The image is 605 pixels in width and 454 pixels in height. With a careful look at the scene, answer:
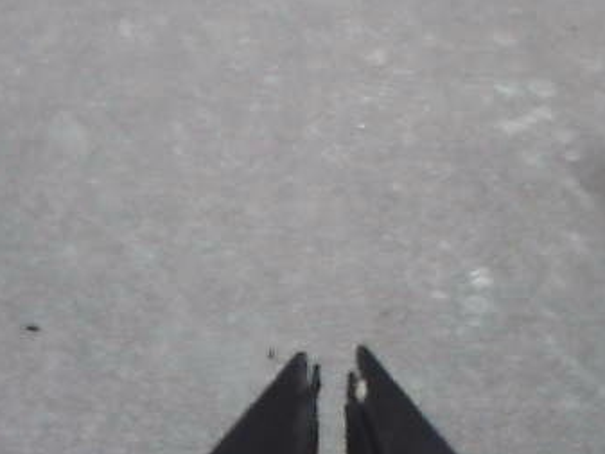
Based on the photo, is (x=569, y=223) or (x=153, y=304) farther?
(x=569, y=223)

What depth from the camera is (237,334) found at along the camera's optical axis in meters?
0.265

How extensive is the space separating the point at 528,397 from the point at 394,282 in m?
0.061

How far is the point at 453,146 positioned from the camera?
362 mm

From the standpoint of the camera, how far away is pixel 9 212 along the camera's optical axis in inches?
11.61

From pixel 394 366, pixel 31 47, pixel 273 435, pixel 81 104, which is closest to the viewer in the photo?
pixel 273 435

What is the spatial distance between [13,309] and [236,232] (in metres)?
0.081

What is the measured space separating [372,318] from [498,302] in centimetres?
4.9

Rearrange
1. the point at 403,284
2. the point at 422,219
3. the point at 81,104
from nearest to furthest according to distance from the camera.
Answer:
the point at 403,284 < the point at 422,219 < the point at 81,104

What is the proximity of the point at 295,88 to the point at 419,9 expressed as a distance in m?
0.124

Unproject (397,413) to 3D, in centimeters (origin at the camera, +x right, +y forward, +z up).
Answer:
(1.2, 10.6, -2.4)

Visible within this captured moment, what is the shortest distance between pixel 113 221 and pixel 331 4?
0.215 meters

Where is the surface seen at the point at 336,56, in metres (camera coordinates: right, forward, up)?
(0.017, 0.411, 0.087)

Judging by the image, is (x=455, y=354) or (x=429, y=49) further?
(x=429, y=49)

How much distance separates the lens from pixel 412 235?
313mm

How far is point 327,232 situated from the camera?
1.013 feet

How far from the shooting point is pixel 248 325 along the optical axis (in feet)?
0.883

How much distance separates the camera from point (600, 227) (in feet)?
1.087

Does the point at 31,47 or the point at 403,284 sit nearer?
the point at 403,284

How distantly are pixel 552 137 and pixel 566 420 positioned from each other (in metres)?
0.163

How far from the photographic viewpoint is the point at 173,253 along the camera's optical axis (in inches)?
11.39

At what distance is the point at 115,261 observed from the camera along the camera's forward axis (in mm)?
283

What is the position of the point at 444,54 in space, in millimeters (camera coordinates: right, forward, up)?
(75, 425, 91)
